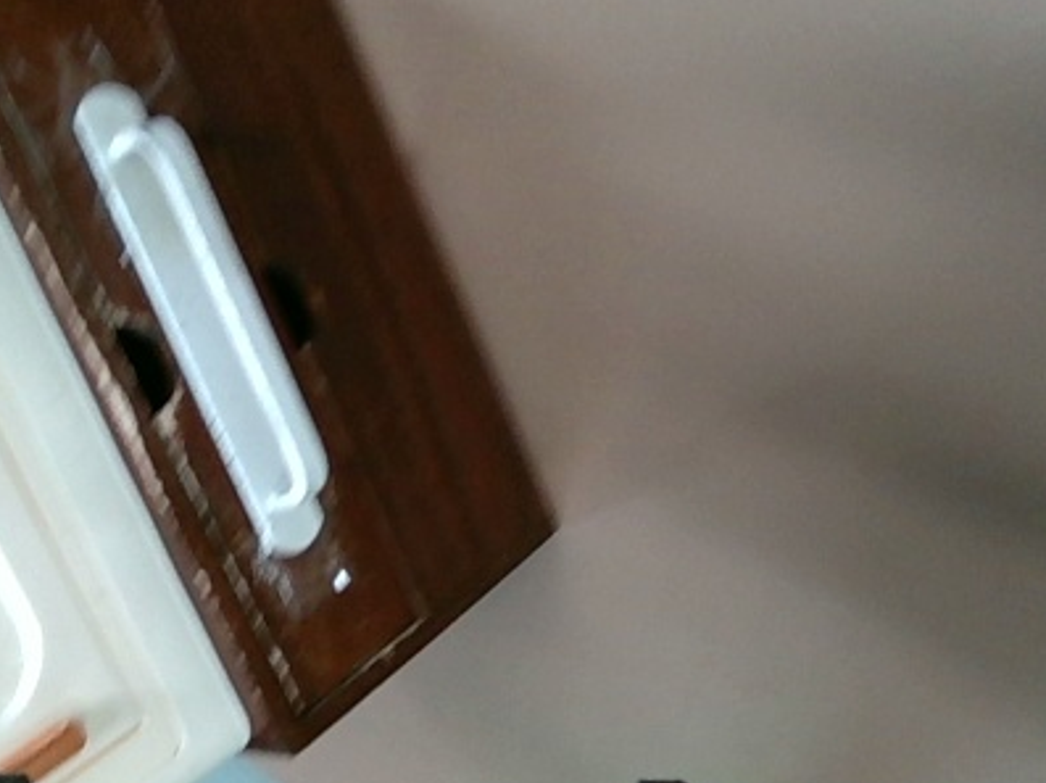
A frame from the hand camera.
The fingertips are 33 cm off the work surface.
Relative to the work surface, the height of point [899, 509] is 0 cm.
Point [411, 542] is 11 cm above the work surface.
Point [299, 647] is 19 cm above the work surface.
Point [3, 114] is 20 cm above the work surface.
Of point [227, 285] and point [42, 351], point [227, 285] is lower.
